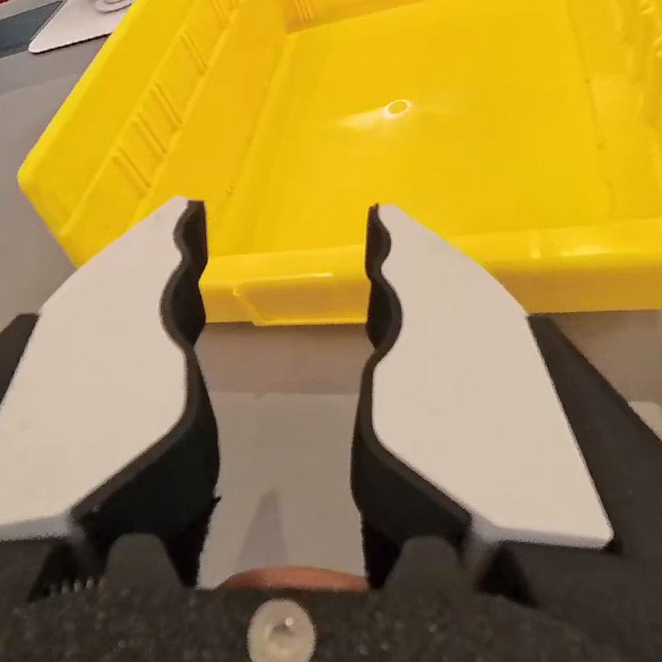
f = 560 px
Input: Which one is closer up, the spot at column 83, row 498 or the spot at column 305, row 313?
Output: The spot at column 83, row 498
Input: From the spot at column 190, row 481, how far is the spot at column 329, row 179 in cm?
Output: 23.5 cm
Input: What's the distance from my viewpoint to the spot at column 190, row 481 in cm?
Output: 7.4 cm
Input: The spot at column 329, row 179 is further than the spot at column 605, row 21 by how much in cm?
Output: 6.0 cm
